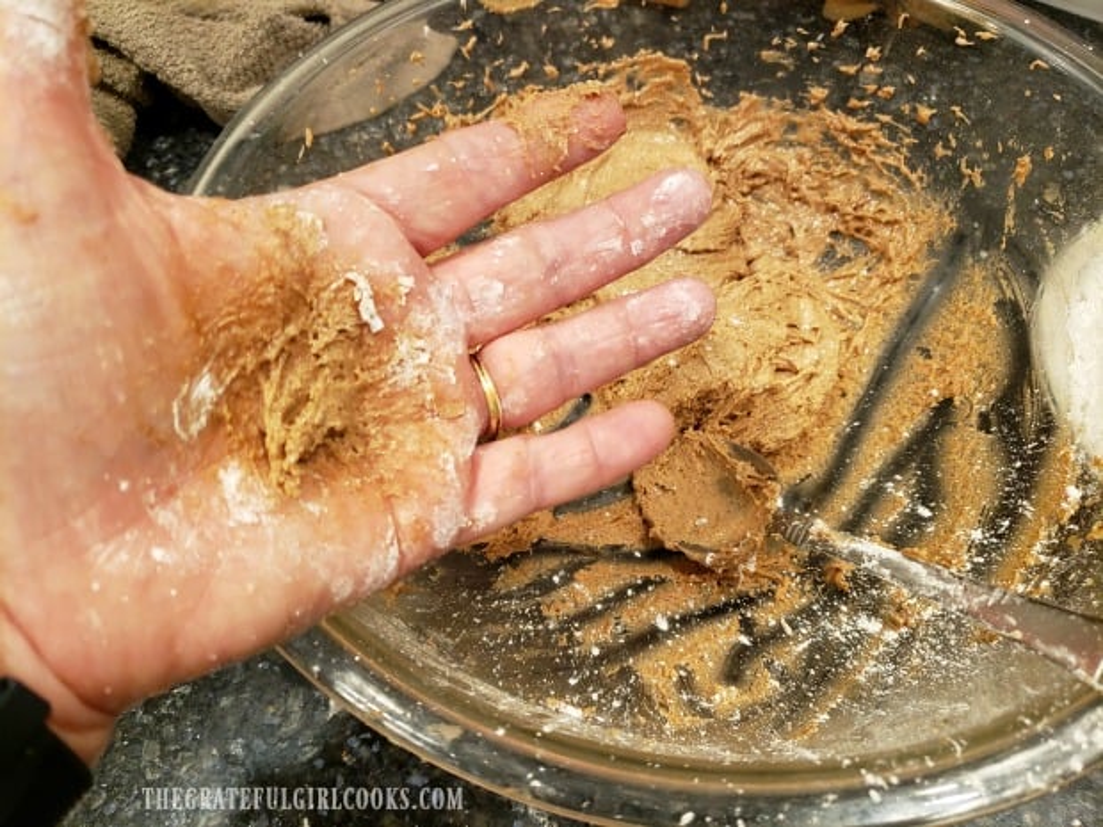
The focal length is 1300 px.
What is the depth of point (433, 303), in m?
0.288
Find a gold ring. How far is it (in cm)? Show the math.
Location: (490, 401)
Opposite edges: (477, 351), (495, 438)
Size in pixels = sqrt((495 - 477)^2 + (438 - 351)^2) = 89 px
Physical size: about 2.0 cm
Distance from the camera = focal length * physical size / size in pixels = 1300 * 2.0 / 89 = 29.2 cm
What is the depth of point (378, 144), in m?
0.331
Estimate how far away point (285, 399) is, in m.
0.266
